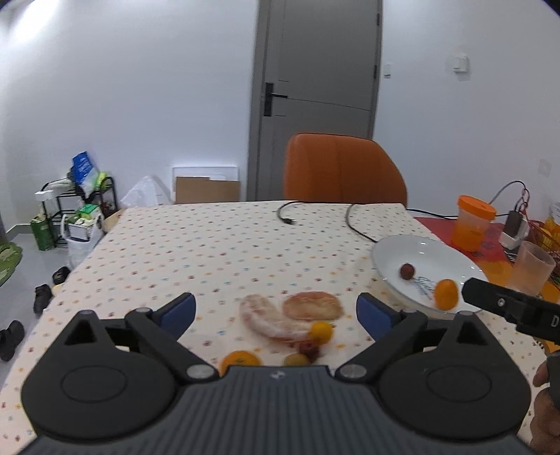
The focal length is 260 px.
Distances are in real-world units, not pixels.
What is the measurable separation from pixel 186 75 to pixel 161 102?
0.242m

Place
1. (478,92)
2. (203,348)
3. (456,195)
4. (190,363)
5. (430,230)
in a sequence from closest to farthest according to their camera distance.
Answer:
1. (190,363)
2. (203,348)
3. (430,230)
4. (478,92)
5. (456,195)

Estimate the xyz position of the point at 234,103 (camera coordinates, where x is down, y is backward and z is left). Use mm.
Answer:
(-851, -1536, 284)

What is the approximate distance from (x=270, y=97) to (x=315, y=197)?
1.156 m

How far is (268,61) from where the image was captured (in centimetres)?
142.1

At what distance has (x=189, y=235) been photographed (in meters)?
0.448

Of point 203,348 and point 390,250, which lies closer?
point 203,348

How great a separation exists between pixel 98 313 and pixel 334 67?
1841 mm

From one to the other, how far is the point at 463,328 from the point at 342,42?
192.6 cm

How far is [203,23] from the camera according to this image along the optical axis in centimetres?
123.3

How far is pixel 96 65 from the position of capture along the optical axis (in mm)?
1205

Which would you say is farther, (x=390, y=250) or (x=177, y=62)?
(x=177, y=62)

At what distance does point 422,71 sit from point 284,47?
88.4cm

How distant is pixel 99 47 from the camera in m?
1.143

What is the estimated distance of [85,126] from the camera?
1.395m

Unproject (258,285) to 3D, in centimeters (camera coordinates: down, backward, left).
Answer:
(6.8, -34.5, 2.6)

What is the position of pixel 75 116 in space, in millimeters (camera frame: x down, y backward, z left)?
(-870, -1340, 1491)

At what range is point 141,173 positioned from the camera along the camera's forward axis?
164.1 centimetres

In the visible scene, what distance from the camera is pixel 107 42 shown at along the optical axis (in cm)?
114.0

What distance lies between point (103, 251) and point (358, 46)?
6.261ft

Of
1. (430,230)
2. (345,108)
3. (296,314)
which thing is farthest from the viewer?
(345,108)

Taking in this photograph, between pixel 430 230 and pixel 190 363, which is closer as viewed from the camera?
pixel 190 363

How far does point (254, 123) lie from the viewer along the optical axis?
5.254 feet
